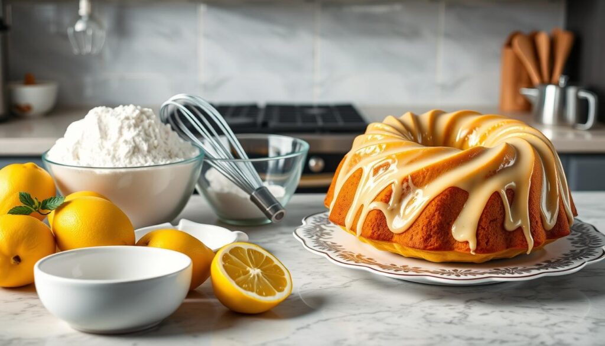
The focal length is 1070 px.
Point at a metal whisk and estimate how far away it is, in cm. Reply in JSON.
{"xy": [219, 147], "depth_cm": 129.4}
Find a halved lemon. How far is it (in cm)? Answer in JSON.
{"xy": [249, 278], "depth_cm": 99.3}
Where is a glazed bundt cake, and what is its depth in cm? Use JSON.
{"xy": [452, 188], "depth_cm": 104.6}
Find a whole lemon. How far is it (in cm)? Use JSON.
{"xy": [91, 224], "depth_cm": 103.4}
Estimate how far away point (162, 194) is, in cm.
122.6
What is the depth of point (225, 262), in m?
0.994
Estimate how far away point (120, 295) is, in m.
0.913
